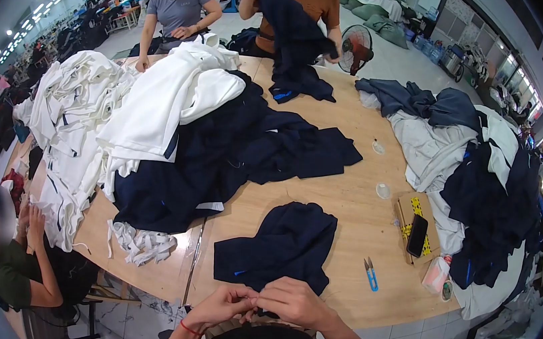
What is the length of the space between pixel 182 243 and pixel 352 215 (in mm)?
565

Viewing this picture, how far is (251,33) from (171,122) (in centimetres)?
169.2

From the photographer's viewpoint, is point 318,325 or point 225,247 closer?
point 318,325

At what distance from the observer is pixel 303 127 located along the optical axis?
72.8 centimetres

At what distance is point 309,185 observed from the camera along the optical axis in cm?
69.9

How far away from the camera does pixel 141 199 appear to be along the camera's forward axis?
50.3 cm

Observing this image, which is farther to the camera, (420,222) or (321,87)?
(321,87)

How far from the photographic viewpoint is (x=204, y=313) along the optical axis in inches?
11.90

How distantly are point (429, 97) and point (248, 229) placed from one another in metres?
1.05

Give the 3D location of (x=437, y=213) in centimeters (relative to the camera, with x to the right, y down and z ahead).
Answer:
(66.7, 16.6, 60.8)

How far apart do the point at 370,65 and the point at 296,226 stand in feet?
10.62

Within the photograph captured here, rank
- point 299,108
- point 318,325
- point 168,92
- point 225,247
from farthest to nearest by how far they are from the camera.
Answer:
point 299,108
point 225,247
point 168,92
point 318,325

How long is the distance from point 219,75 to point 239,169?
0.30 metres

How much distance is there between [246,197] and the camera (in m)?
0.65

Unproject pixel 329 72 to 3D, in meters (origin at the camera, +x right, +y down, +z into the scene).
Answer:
(0.324, -0.539, 1.021)

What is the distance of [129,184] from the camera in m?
0.49

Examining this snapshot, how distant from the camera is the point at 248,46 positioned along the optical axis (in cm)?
172.7

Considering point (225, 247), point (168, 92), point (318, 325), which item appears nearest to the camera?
point (318, 325)

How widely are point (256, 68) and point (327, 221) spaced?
847 mm

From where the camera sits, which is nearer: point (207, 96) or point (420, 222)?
point (207, 96)

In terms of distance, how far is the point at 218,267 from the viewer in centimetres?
52.7

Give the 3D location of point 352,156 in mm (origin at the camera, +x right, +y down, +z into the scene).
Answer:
(312, -52, 747)

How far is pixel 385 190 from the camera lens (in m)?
0.71
